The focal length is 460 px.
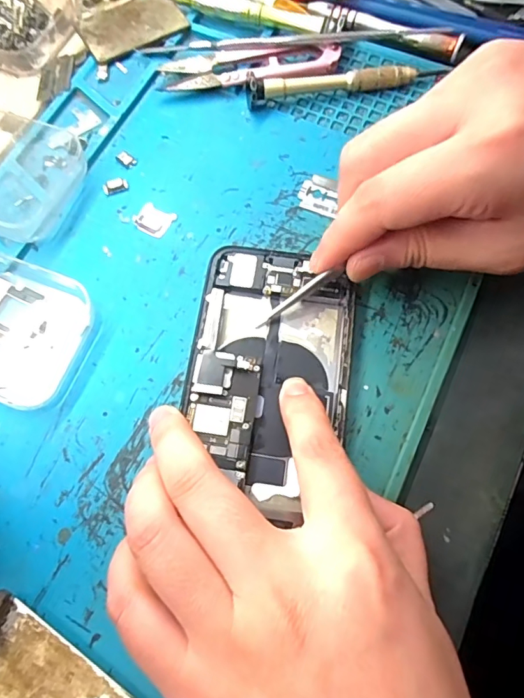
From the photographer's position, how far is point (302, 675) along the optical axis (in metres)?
0.12

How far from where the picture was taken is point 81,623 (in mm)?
165

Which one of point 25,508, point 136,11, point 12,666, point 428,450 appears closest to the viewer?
point 12,666

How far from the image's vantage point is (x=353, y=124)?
27.3 centimetres

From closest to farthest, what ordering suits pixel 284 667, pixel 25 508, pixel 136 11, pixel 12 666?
pixel 284 667
pixel 12 666
pixel 25 508
pixel 136 11

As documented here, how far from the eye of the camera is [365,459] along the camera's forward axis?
19.7 cm

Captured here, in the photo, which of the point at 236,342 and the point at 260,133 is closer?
the point at 236,342

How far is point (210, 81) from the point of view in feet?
0.90

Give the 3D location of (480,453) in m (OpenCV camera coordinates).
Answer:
(0.093, 0.045, 0.201)

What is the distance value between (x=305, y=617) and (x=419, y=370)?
127 millimetres

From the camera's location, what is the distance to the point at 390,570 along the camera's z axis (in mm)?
130

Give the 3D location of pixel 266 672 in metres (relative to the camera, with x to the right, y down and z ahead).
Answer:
(0.001, 0.087, 0.117)

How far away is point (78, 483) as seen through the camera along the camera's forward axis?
18.7 centimetres

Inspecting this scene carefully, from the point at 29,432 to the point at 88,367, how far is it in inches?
1.51

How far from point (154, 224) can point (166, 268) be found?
27 millimetres

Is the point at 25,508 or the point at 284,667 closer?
the point at 284,667

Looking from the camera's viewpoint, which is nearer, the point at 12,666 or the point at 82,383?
the point at 12,666

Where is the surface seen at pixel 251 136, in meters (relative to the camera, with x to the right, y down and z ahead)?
(-0.007, -0.115, 0.266)

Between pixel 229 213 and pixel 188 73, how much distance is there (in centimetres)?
9.1

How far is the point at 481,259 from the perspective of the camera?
0.19 meters

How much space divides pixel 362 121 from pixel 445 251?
0.12 metres

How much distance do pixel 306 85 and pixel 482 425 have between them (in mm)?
200

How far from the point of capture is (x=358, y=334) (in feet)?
0.72
